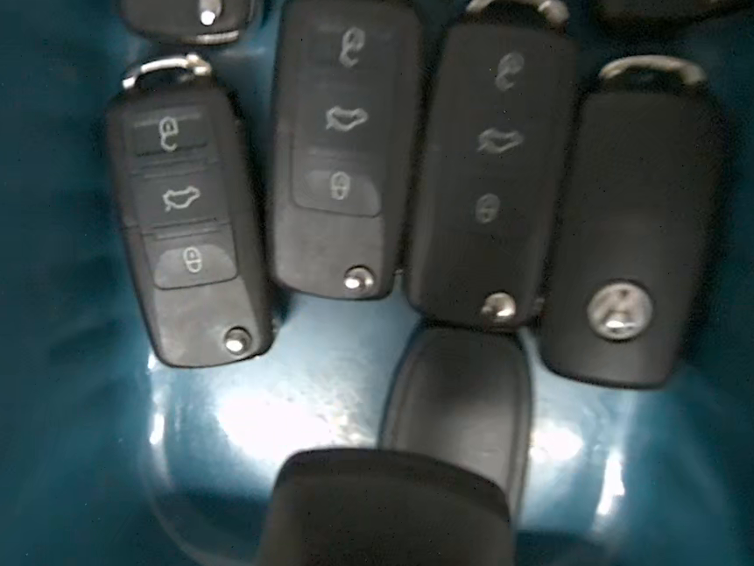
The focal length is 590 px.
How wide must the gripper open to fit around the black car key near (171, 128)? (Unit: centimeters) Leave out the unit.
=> 3.3
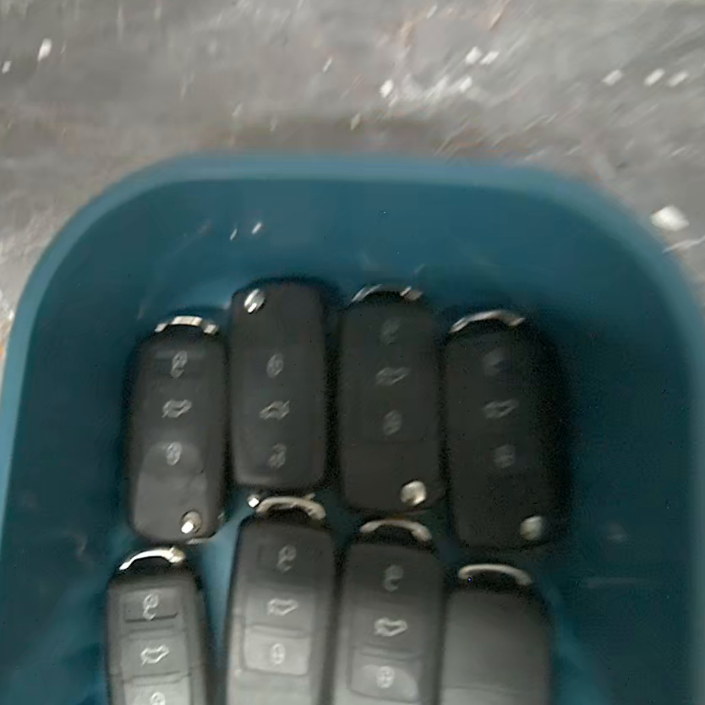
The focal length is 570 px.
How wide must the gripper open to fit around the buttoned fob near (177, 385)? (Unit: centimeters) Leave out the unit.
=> 3.1
